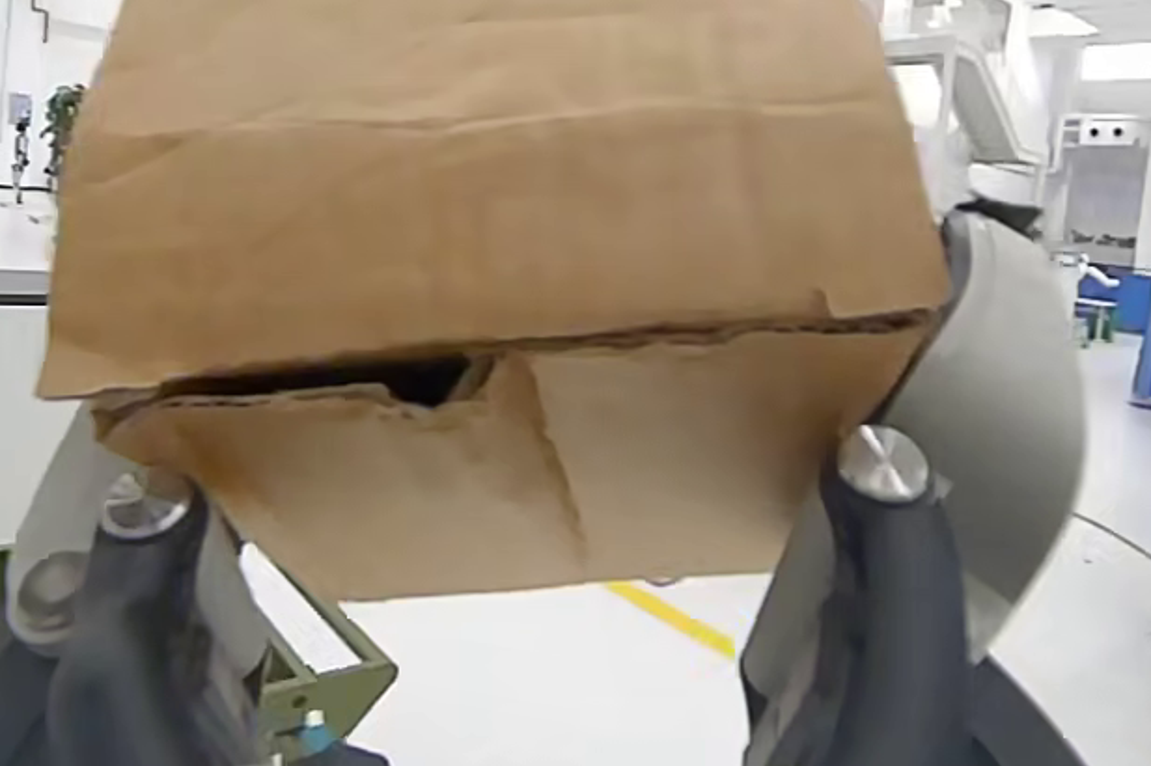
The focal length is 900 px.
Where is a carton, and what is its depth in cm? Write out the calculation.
Location: (495, 105)
Edges: (53, 274), (921, 164)
Size in the image = sqrt((921 - 53)^2 + (274 - 164)^2) = 875 px
Real size: about 8.1 cm
Depth = focal length * real size / size in the image = 900 * 8.1 / 875 = 8.3 cm
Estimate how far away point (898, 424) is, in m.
0.089
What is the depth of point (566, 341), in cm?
8.1
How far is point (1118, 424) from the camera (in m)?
5.510
